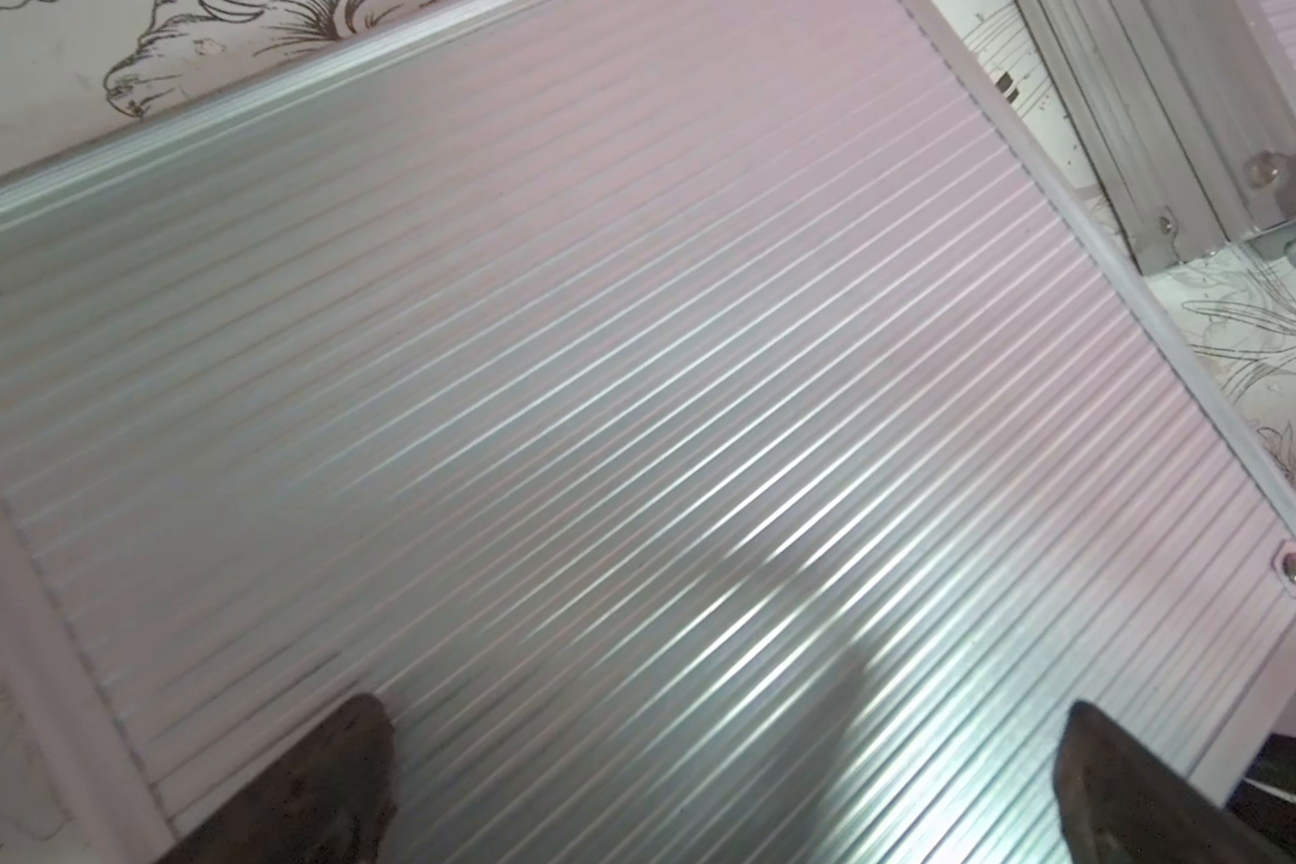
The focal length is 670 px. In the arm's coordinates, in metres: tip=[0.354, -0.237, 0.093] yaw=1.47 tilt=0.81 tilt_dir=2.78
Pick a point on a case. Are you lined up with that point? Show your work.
Case: pixel (593, 377)
Spot straight below the gripper: (703, 720)
Gap right in the image ~ -0.020 m
Gap up in the image ~ 0.052 m
Image right, in the arm's axes = (cos(yaw), sin(yaw)) = (cos(1.47), sin(1.47)) = (0.101, 0.995)
Image up, in the arm's axes = (-sin(yaw), cos(yaw)) = (-0.995, 0.101)
Move = gap right * image right + gap up * image up = -0.020 * (0.101, 0.995) + 0.052 * (-0.995, 0.101) = (-0.054, -0.015) m
Goal = tip + move = (0.354, -0.237) + (-0.054, -0.015) = (0.300, -0.252) m
Distance to move = sqrt((-0.054)**2 + (-0.015)**2) = 0.056 m
Lined up (within 0.02 m)? 0.056 >= 0.02, so no
